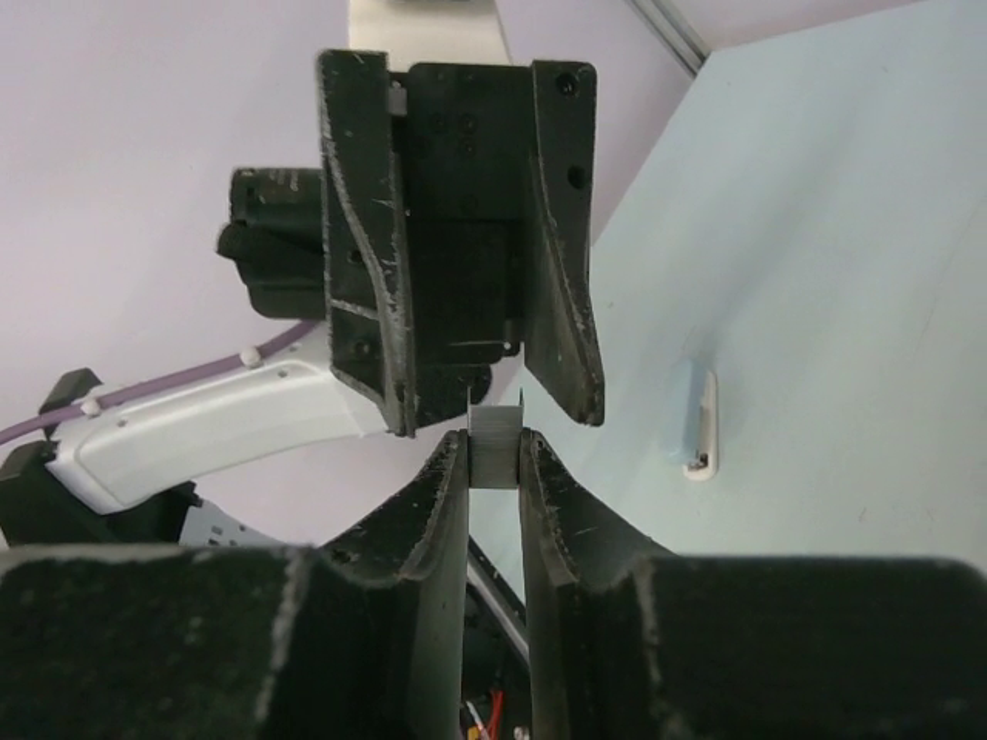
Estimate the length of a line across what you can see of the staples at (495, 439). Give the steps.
Physical span ≈ 2.0 cm
Endpoints: (495, 406), (495, 487)
Span in the image = 487 - 406 = 81 px
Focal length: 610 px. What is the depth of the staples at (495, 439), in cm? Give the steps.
Depth = focal length * physical span / span in the image = 610 * 2.0 / 81 = 15.1 cm
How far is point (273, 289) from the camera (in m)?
0.285
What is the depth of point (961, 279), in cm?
42.1
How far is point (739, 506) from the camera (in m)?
0.474
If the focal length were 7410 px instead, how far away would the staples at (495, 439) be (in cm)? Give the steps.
Depth = focal length * physical span / span in the image = 7410 * 2.0 / 81 = 183.0 cm
